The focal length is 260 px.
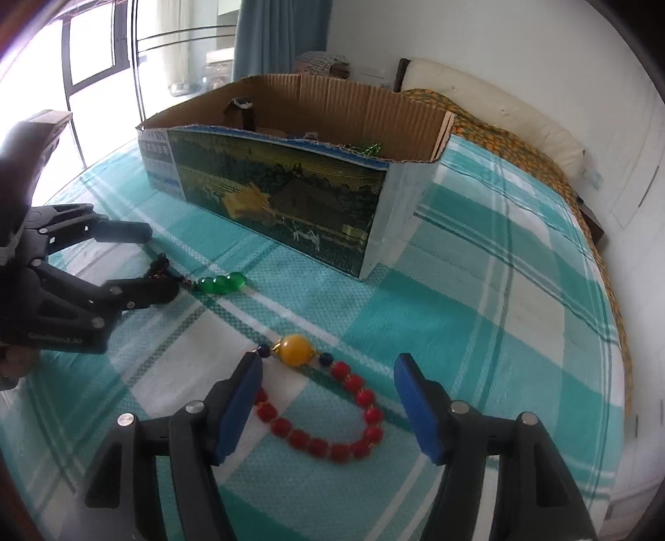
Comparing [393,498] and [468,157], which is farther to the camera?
[468,157]

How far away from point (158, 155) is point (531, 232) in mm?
428

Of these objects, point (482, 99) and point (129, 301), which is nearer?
point (129, 301)

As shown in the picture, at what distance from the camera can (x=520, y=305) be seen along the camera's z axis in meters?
0.170

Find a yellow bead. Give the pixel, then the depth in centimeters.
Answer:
(295, 351), 12.5 centimeters

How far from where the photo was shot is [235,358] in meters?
0.131

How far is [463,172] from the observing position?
1.030 ft

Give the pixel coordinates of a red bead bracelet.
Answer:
(333, 420)

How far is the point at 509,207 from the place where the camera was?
0.272 m

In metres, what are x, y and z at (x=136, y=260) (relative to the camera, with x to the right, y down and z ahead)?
(-0.156, -0.022, 0.165)

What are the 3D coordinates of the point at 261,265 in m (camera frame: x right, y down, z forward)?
(-0.046, -0.016, 0.173)

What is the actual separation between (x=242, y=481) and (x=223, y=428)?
0.178 feet

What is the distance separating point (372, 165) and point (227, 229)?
0.434 feet

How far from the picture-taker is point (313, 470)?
9.9 centimetres

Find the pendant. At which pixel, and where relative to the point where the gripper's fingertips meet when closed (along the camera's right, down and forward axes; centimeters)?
(220, 284), offset (-7.0, -3.9, 2.5)

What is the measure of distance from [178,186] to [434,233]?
244mm

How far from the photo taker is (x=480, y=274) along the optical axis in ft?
0.611

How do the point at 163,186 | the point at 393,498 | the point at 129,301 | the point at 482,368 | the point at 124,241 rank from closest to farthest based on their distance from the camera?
1. the point at 393,498
2. the point at 129,301
3. the point at 482,368
4. the point at 124,241
5. the point at 163,186

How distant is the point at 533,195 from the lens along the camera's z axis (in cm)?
32.7

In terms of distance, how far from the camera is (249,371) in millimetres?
99
